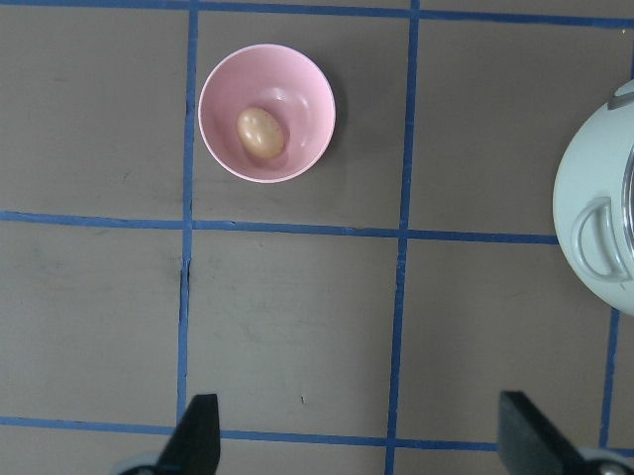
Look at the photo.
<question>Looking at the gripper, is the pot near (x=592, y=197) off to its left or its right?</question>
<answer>right</answer>
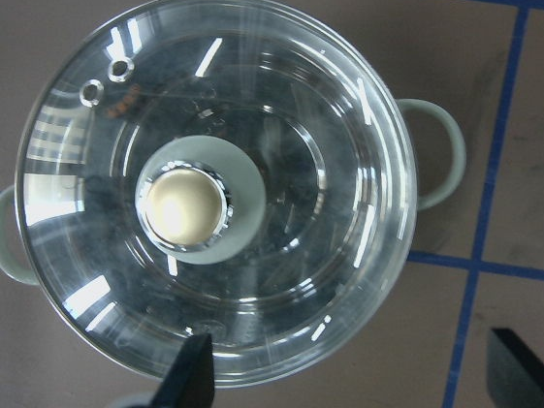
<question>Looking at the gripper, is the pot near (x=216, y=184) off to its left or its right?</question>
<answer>left</answer>
